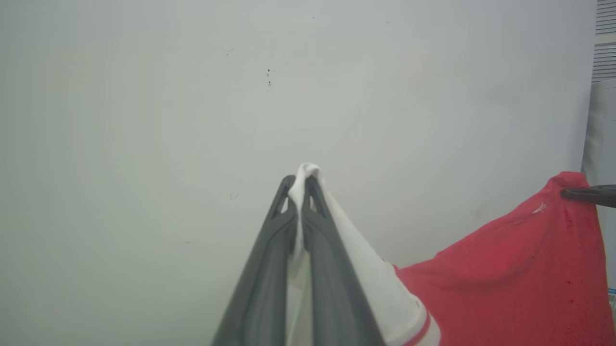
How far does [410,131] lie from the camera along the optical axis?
0.616 metres

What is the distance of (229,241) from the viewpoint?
1.746 feet

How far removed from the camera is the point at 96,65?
16.69 inches

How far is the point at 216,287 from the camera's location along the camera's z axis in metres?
0.538

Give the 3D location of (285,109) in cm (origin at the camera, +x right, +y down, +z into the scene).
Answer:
(-4.9, -12.4, 52.3)

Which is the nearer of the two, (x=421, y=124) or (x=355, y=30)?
(x=355, y=30)

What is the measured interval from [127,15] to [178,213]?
400 millimetres

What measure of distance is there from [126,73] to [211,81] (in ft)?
0.515

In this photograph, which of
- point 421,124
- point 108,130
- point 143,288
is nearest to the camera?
point 108,130

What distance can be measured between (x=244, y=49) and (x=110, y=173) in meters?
0.365

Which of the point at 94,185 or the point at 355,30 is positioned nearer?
the point at 94,185

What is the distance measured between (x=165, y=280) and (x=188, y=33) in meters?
0.526

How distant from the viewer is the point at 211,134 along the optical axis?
1.609 feet

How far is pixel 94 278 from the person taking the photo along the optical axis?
1.533ft

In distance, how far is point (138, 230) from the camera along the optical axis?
47.8cm

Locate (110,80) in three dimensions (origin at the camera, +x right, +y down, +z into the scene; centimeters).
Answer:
(-37.6, -16.2, 43.4)

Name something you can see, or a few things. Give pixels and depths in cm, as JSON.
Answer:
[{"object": "pale plain wall", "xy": [145, 96], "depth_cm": 45.2}]

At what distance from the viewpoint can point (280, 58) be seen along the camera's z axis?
50.6cm
